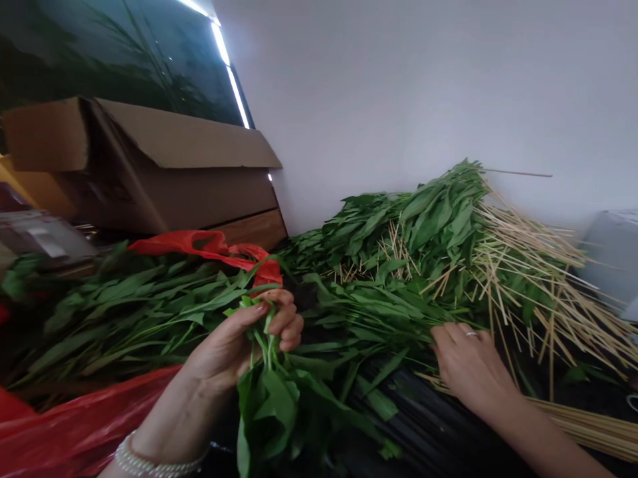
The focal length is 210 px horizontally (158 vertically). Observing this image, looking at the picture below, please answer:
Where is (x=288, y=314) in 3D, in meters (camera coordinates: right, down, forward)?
(-0.026, 0.089, 0.193)

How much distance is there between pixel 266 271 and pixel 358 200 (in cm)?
39.6

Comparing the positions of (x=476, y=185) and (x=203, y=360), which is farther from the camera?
(x=476, y=185)

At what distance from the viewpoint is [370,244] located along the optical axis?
22.90 inches

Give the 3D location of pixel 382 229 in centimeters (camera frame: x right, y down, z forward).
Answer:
(18.4, -3.8, 57.8)

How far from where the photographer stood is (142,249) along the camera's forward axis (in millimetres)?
431

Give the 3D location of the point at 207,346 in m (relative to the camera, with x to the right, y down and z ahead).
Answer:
(-0.093, 0.122, 0.198)

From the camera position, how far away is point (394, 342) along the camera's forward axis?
0.33 metres

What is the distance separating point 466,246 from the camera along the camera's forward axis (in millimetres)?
359

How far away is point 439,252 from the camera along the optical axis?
395mm

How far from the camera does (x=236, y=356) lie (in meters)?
0.20

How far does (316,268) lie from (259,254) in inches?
11.78

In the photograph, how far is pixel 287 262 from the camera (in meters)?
0.70

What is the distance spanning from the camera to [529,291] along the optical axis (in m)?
0.30

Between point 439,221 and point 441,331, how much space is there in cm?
25.6

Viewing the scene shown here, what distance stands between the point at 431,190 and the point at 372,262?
28.4 centimetres

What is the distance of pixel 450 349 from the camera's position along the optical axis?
9.06 inches

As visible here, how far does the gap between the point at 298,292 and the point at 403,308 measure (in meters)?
0.27

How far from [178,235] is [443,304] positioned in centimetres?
50.8
